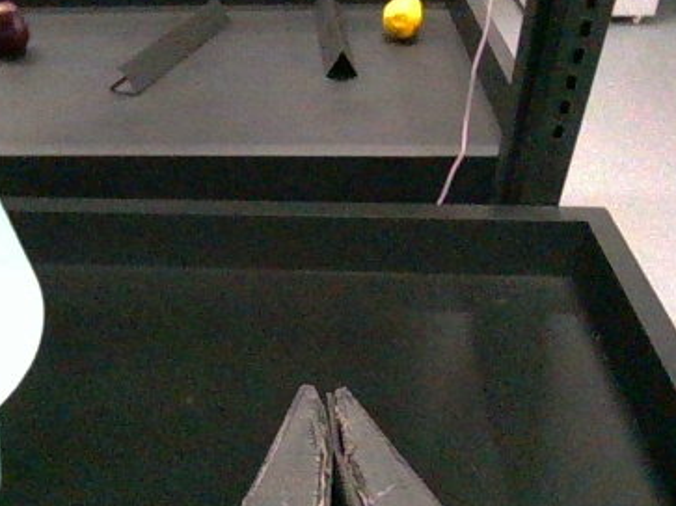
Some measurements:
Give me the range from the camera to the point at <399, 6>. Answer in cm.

The camera is 126.1 cm from the point at <399, 6>.

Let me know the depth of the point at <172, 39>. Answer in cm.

122.5 cm or so.

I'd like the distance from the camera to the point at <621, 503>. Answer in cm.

The point at <621, 503> sits about 57.0 cm away.

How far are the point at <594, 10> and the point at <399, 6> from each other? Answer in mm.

Roughly 651 mm in a straight line.

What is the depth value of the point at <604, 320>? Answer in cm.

It's 70.4 cm away.

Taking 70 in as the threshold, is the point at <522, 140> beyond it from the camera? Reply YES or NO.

NO

